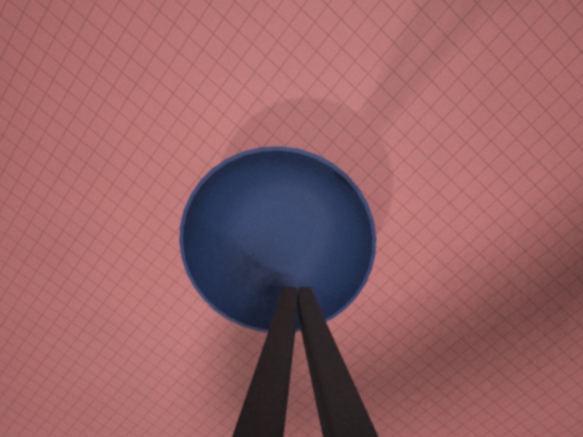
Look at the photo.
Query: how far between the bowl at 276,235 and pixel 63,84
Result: roughly 22.2 cm
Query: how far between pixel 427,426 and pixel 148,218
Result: roughly 37.3 cm
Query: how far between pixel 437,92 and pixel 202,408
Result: roughly 39.4 cm
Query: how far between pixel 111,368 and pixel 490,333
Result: roughly 40.2 cm
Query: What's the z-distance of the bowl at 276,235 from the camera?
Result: roughly 24.1 cm
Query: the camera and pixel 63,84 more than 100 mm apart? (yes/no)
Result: yes
